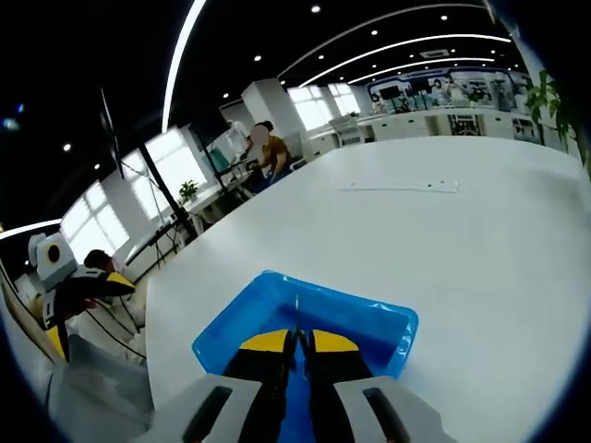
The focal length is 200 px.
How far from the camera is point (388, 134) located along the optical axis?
2.071m

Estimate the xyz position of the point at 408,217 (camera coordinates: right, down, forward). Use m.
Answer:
(0.175, -0.029, 0.273)

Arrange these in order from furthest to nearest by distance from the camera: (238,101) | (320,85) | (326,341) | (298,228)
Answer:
(320,85), (238,101), (298,228), (326,341)

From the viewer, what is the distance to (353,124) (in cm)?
232.2

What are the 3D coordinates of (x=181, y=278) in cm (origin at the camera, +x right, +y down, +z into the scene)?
(-30.0, 11.0, 42.9)

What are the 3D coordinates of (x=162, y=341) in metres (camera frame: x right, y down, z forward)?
(-0.239, 0.186, 0.245)

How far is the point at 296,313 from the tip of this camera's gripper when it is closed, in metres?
0.081

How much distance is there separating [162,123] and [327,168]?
11.956ft

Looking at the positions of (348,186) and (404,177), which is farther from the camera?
(348,186)

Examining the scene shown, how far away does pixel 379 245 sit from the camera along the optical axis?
0.252 m

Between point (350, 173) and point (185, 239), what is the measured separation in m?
1.924

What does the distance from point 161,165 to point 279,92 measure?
283.6 centimetres

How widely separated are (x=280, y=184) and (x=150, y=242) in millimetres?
596

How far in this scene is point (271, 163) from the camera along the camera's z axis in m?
2.093

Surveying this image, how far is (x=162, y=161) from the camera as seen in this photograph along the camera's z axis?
10.022ft

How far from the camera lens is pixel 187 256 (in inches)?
21.90

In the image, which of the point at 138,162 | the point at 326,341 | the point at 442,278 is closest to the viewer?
the point at 326,341

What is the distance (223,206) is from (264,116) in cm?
210.0

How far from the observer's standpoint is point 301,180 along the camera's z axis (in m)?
0.722

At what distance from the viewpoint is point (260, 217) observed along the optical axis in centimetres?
54.8

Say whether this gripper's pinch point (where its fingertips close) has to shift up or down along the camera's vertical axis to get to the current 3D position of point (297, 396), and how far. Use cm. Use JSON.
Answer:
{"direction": "down", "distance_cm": 7.5}

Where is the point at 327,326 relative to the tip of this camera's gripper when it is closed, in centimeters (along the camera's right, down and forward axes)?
(2.5, 2.7, 5.0)

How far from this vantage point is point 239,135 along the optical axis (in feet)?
6.958

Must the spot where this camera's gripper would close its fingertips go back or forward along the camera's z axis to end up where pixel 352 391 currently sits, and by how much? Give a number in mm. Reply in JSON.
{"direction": "back", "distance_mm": 80}

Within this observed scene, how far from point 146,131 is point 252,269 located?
4234 millimetres

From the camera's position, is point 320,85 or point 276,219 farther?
point 320,85

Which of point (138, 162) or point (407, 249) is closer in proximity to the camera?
point (407, 249)
